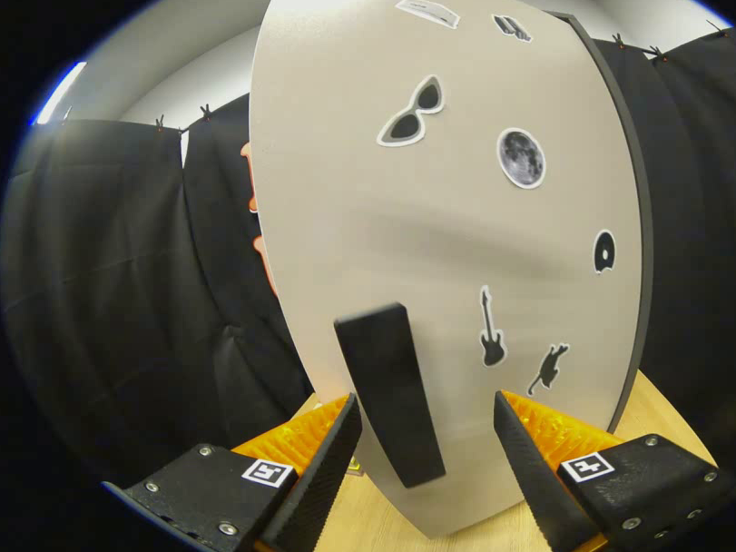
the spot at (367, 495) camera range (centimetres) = 46.2
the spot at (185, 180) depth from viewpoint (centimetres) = 94.9
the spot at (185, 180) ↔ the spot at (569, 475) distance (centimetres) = 129.1
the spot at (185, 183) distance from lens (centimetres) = 95.0
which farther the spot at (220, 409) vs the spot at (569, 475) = spot at (220, 409)
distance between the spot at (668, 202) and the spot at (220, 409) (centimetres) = 161.5
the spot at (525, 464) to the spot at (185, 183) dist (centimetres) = 126.9
